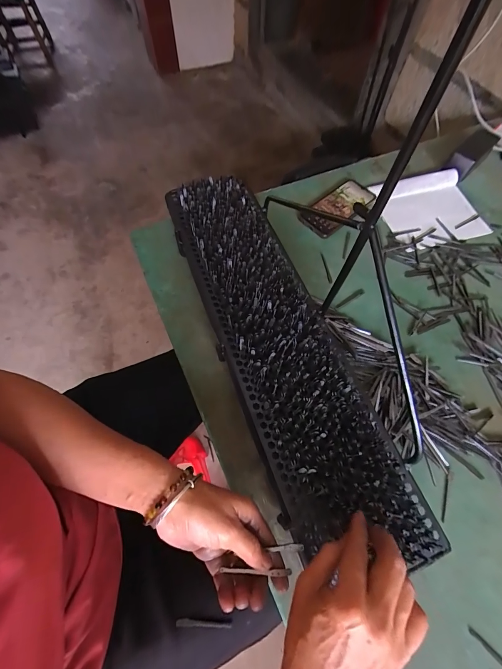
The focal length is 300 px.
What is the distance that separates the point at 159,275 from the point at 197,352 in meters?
0.17

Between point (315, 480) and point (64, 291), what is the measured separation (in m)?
1.31

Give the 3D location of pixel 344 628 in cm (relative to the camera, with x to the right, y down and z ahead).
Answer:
(6.3, 20.0, 20.2)

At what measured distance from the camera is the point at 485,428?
419 millimetres

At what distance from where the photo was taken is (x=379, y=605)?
21.2 centimetres

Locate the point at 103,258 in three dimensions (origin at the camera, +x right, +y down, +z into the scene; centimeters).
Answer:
(-68.4, -35.4, 138.0)

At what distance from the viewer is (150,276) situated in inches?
20.68

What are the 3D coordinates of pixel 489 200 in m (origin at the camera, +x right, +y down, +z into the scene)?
(0.520, -0.291, 0.648)

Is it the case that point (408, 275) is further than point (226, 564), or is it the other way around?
point (408, 275)

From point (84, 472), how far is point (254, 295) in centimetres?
27.1

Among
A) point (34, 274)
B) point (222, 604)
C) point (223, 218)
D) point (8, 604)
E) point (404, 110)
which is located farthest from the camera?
point (34, 274)

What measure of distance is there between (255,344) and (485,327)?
0.40 metres

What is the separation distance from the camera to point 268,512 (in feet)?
1.19

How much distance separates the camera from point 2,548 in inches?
7.53

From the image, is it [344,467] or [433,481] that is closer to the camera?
[344,467]

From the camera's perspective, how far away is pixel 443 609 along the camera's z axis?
0.33m

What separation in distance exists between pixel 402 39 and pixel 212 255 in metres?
0.94

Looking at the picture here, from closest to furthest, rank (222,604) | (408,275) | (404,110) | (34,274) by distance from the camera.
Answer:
(222,604) → (408,275) → (404,110) → (34,274)

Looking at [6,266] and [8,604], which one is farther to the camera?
[6,266]

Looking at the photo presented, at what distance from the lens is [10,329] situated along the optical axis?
4.016ft

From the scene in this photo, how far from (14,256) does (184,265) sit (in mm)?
1333

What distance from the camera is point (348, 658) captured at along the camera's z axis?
0.656 feet

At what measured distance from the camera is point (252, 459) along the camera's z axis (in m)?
0.38
